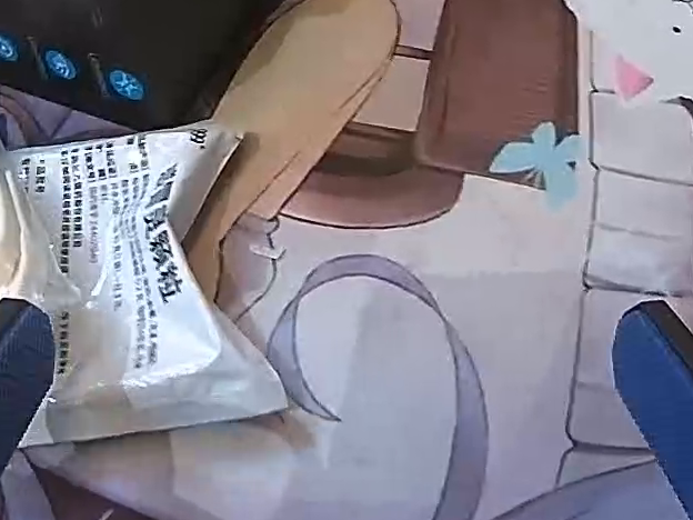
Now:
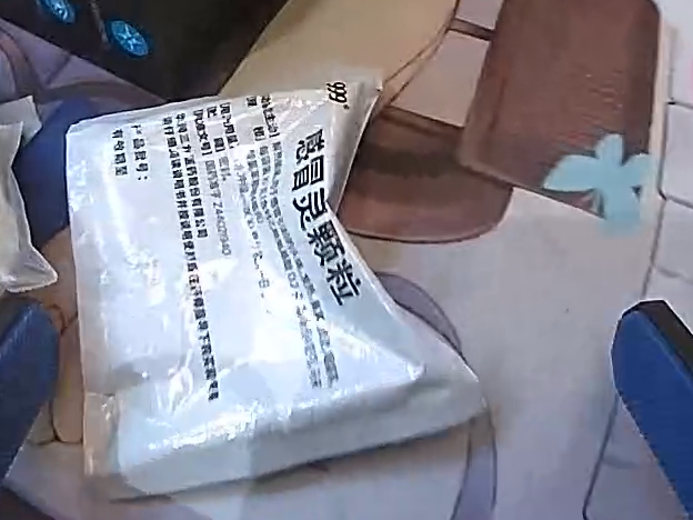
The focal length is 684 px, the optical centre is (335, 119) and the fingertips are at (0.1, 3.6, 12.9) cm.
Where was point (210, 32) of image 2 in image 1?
[192, 78]
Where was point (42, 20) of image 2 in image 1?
[44, 80]
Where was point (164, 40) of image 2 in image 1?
[158, 83]
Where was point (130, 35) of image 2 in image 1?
[127, 81]
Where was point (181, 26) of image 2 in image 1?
[171, 70]
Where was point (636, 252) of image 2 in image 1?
[578, 214]
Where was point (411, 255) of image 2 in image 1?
[384, 238]
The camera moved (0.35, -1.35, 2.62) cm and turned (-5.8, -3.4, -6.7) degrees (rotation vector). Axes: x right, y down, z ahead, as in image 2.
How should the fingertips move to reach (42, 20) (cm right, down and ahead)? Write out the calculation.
Same point in image 1: (44, 80)
Lens distortion: large, but it mostly cancels out here
Without the rotation = (44, 80) rotated by (5.8, 3.4, 6.7) degrees = (98, -19)
Shift in x = 98 - 42 = 56 px
Pixels from centre = 98 - 335 = -237 px
Depth = (focal length * move right - pixels from centre * move ahead) / shift = (684 * 0.35 - (-237) * 2.62) / 56 = (239.4 - (-620.94)) / 56 = 860.34 / 56 = 15.4 cm
Right of the camera ~ -7.1 cm
Down from the camera ~ -2.4 cm
From the fingertips = (right, down, depth) - fingertips = (-7.1, -2.4, 15.4) - (0.1, 3.6, 12.9) = (-7.2, -6.0, 2.5) cm
Between the fingers? no
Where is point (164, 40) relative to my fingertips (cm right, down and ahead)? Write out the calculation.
Same point in image 1: (158, 83)
Lens distortion: small
Without the rotation = (158, 83) rotated by (5.8, 3.4, 6.7) degrees = (208, -4)
Shift in x = 208 - 164 = 44 px
Pixels from centre = 208 - 335 = -127 px
Depth = (focal length * move right - pixels from centre * move ahead) / shift = (684 * 0.35 - (-127) * 2.62) / 44 = (239.4 - (-332.74)) / 44 = 572.14 / 44 = 13.0 cm
Right of the camera = (x - centre x) * depth / focal length = (164 - 335) * 13.0 / 684 = -3.2 cm
Down from the camera = (y - centre y) * depth / focal length = (40 - 119) * 13.0 / 684 = -1.5 cm
From the fingertips = (right, down, depth) - fingertips = (-3.2, -1.5, 13.0) - (0.1, 3.6, 12.9) = (-3.3, -5.1, 0.1) cm
Between the fingers? no
